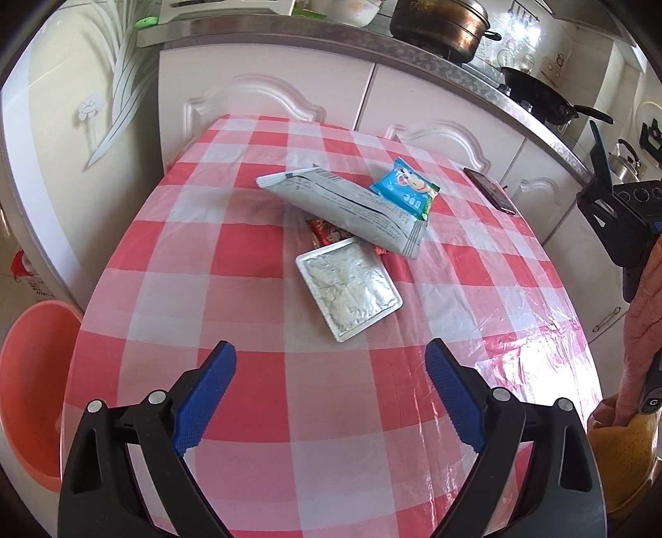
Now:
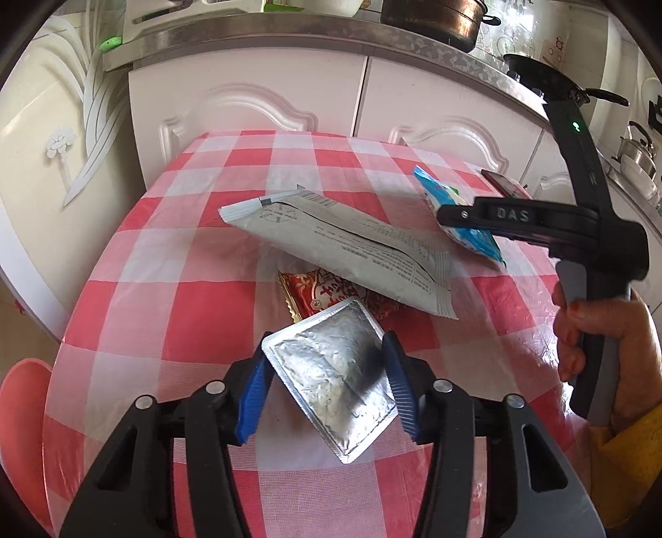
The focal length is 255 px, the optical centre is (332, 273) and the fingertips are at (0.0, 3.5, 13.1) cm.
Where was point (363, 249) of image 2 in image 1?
[354, 209]
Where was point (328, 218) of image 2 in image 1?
[334, 189]
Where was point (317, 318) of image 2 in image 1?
[334, 246]
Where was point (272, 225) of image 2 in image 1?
[293, 191]
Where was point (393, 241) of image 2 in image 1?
[378, 207]
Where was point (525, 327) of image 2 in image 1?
[484, 285]
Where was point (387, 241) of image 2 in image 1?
[373, 206]
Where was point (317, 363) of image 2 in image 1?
[329, 274]
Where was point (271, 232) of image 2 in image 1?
[292, 195]
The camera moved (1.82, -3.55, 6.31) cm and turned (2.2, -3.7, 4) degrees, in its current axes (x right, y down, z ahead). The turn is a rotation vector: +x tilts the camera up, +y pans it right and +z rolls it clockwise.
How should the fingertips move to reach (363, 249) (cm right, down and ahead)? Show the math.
In image 1: (354, 209)
Lens distortion: too large to triangulate
Depth by eye ≈ 14.5 cm
Right of the camera = (x − centre x) × depth ÷ focal length = (363 − 332) × 14.5 ÷ 255 = 1.8 cm
Down from the camera = (y − centre y) × depth ÷ focal length = (249 − 273) × 14.5 ÷ 255 = -1.4 cm
From the fingertips = (right, down, depth) − fingertips = (1.8, -1.4, 14.5) − (0.0, 3.5, 13.1) = (1.8, -4.9, 1.4) cm
Between the fingers? no
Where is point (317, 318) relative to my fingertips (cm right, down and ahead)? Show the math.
In image 1: (334, 246)
Lens distortion: small
With the camera's turn undone = (334, 246) rotated by (-2.2, 3.7, -4) degrees = (349, 255)
Parallax in y = 255 − 318 = -63 px
Pixels from centre = 255 − 273 = -18 px
Depth = (focal length × move down − pixels from centre × move ahead) ÷ parallax = (255 × (-3.55) − (-18) × 6.31) ÷ (-63) = (-905.25 − (-113.58)) ÷ (-63) = -791.67 ÷ (-63) = 12.6 cm
Right of the camera = (x − centre x) × depth ÷ focal length = (317 − 332) × 12.6 ÷ 255 = -0.7 cm
Down from the camera = (y − centre y) × depth ÷ focal length = (318 − 273) × 12.6 ÷ 255 = 2.2 cm
From the fingertips = (right, down, depth) − fingertips = (-0.7, 2.2, 12.6) − (0.0, 3.5, 13.1) = (-0.7, -1.3, -0.5) cm
Between the fingers? maybe
